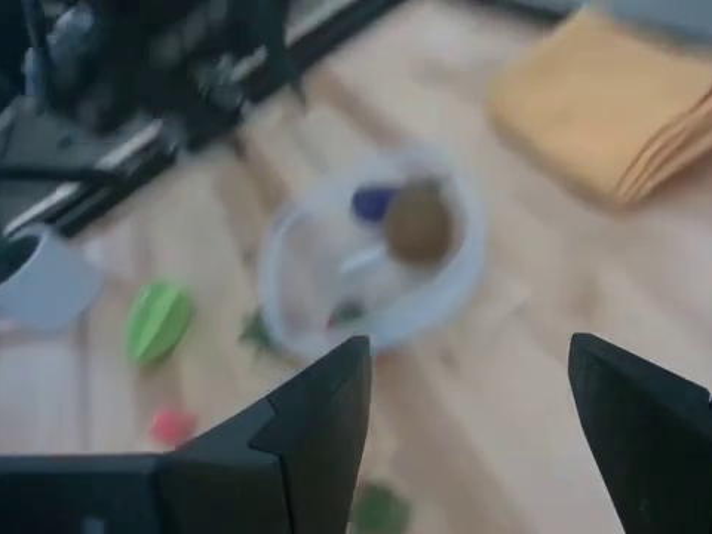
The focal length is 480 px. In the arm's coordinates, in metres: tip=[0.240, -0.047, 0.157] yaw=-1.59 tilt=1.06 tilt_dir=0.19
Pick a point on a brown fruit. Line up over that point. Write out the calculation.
Brown fruit: at (419, 224)
Spot straight below the gripper: (575, 514)
Gap right in the picture ≈ -0.068 m
Gap up in the picture ≈ 0.180 m
Picture right, in the arm's axes = (cos(yaw), sin(yaw)) = (cos(-1.59), sin(-1.59)) = (-0.019, -1.000)
Picture up, in the arm's axes = (-sin(yaw), cos(yaw)) = (1.000, -0.019)
Move = gap right * picture right + gap up * picture up = -0.068 * (-0.019, -1.000) + 0.180 * (1.000, -0.019) = (0.181, 0.065) m
Target = tip + move = (0.240, -0.047) + (0.181, 0.065) = (0.421, 0.018) m
Distance to move = sqrt(0.181^2 + 0.065^2) = 0.192 m
Lined up already (within 0.02 m)? 0.192 >= 0.02, so no
